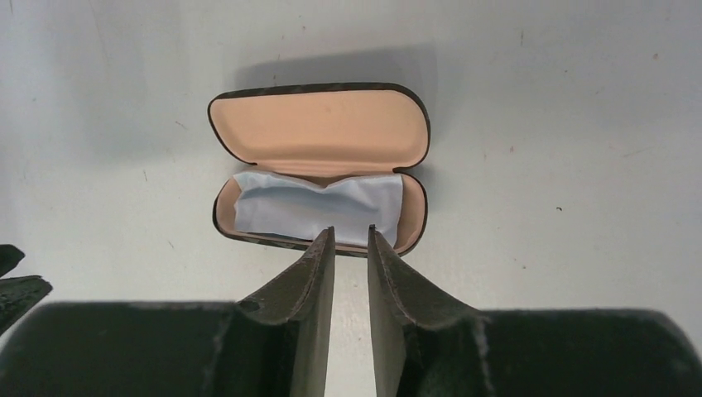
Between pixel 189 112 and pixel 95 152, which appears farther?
pixel 95 152

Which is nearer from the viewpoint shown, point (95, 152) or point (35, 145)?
point (95, 152)

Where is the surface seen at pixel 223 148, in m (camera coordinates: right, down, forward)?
(-0.110, -0.043, 0.302)

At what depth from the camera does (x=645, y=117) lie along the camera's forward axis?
0.198 meters

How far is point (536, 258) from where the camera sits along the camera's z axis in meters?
0.227

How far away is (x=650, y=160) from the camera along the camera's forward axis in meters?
0.200

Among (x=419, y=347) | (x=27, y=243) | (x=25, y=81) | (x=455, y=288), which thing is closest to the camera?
(x=419, y=347)

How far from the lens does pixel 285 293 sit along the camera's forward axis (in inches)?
3.24

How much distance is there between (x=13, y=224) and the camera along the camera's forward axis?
16.61 inches

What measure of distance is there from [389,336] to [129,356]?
5.4cm

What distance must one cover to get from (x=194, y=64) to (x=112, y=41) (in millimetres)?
102

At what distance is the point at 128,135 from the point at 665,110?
414 millimetres

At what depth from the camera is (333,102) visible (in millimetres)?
229

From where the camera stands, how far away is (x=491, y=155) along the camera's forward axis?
0.752 ft

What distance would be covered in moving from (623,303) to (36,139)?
557mm

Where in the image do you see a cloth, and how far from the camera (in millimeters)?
[314, 203], 250 millimeters

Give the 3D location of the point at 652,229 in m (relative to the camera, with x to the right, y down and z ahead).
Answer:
(0.172, 0.018, 0.203)

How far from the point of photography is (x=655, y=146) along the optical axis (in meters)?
0.198
